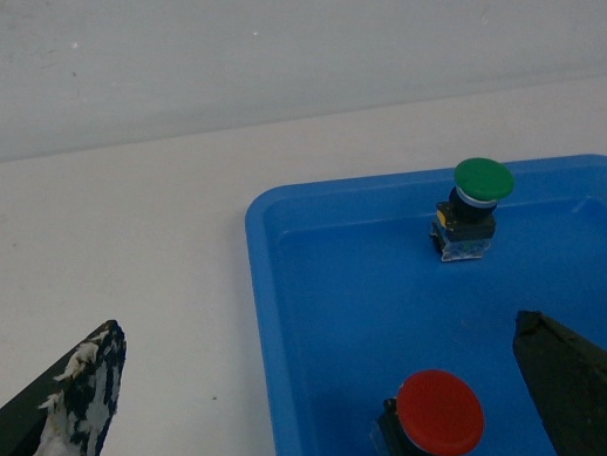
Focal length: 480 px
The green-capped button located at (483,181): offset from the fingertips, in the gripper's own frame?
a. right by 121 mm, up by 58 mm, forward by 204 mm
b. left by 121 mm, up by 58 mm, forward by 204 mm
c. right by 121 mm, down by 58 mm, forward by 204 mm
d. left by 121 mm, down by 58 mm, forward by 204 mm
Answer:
c.
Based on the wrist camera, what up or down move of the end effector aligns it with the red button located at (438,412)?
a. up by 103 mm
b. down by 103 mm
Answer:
b.
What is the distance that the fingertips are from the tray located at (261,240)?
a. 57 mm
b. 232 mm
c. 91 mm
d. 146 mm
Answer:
b.
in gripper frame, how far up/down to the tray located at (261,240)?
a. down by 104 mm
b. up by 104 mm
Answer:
a.
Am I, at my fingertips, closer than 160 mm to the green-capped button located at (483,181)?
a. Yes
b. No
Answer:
b.
